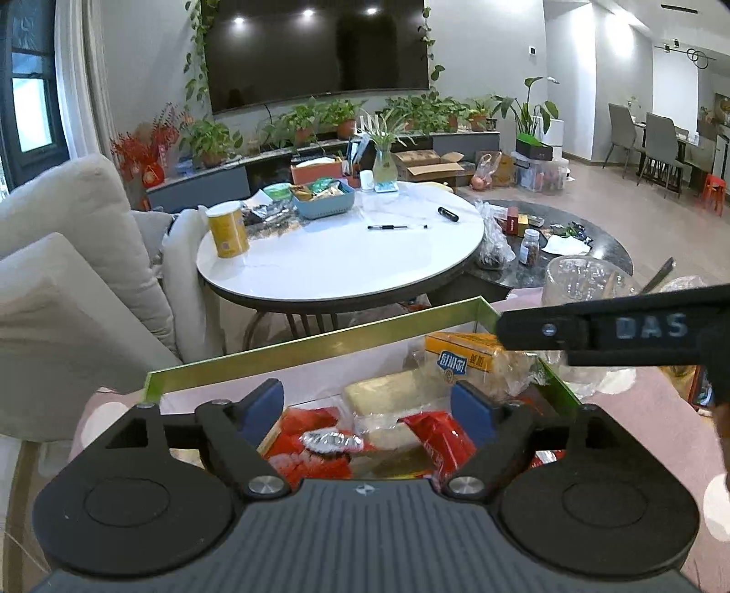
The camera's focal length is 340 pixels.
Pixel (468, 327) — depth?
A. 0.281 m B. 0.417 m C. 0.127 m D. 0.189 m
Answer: A
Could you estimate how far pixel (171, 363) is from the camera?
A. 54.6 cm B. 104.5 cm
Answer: A
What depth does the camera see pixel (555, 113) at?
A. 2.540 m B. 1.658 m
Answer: A
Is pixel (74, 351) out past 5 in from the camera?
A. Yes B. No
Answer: A
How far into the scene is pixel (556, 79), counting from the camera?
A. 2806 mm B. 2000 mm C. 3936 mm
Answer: A
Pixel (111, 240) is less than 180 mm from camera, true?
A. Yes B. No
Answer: B
